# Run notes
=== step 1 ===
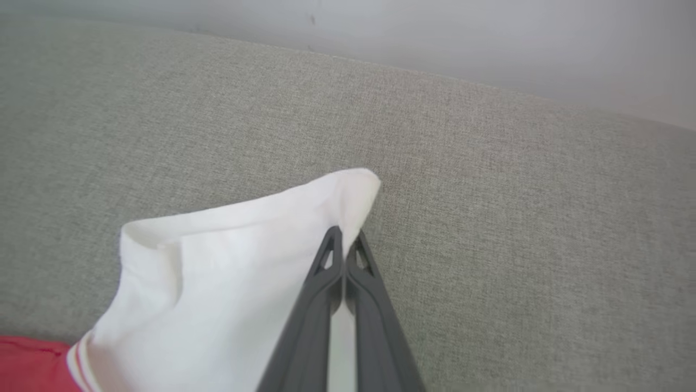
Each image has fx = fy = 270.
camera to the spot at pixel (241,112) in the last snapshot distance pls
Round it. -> Approximately 19 centimetres
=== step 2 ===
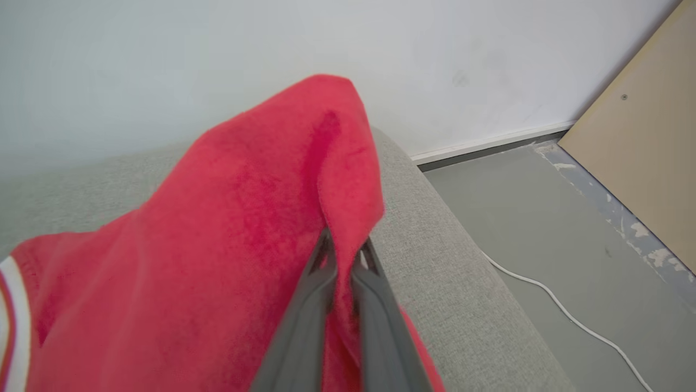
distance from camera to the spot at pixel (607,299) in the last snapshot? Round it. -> Approximately 58 centimetres
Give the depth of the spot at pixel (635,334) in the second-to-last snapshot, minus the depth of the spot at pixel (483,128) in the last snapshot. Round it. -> -54 centimetres
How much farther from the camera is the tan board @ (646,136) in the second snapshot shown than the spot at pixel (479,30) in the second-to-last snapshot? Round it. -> 40 centimetres
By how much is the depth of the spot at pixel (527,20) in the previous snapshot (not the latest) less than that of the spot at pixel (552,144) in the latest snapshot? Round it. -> 66 centimetres
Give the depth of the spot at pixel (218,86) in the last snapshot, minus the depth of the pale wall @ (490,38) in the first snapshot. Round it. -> 7 centimetres
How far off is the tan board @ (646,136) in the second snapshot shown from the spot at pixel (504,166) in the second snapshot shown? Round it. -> Approximately 36 centimetres
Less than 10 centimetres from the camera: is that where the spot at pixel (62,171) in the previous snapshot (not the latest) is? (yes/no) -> No
